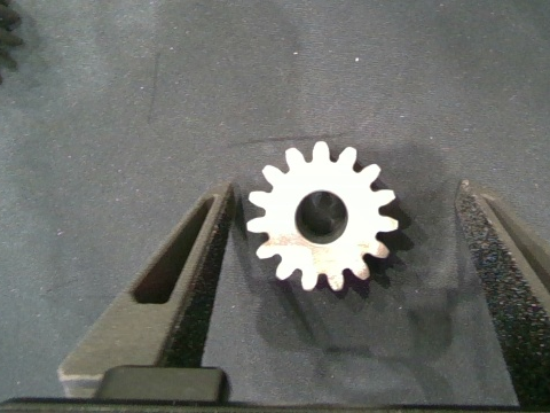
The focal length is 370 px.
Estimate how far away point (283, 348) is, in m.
0.132
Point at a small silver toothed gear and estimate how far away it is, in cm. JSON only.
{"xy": [320, 176], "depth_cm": 9.9}
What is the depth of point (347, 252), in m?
0.102
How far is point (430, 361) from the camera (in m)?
0.131
